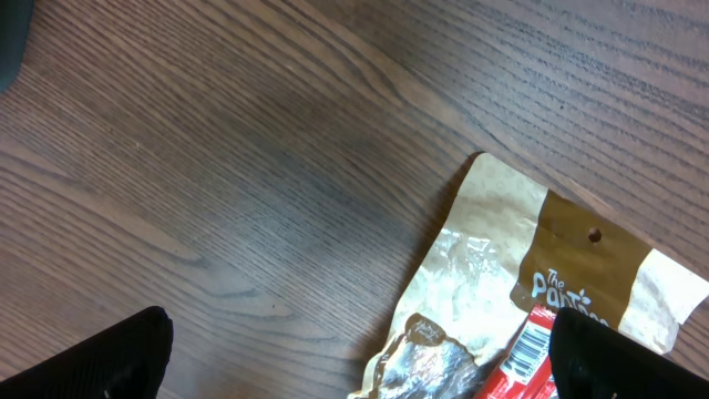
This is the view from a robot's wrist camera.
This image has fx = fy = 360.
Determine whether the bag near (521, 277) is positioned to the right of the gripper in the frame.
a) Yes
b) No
a)
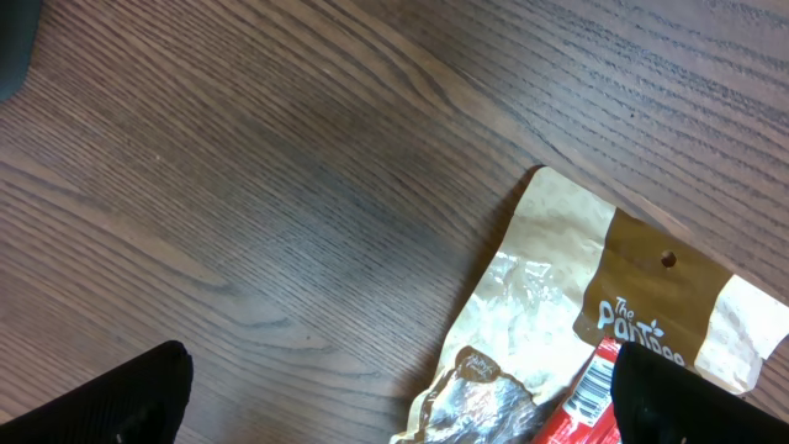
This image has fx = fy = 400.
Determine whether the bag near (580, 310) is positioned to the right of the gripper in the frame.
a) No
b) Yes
b)
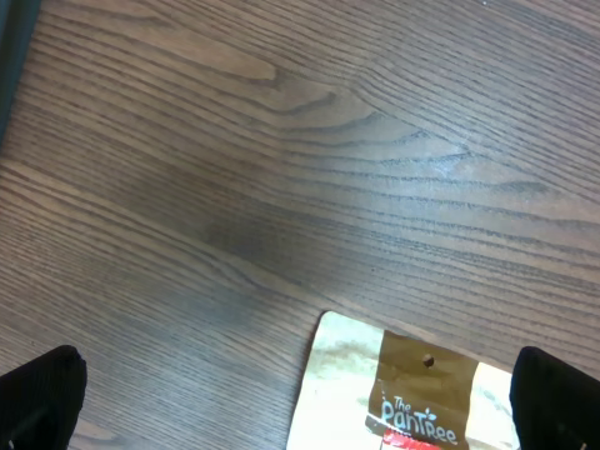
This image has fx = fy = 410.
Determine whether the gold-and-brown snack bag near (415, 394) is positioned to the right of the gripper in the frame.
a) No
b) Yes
b)
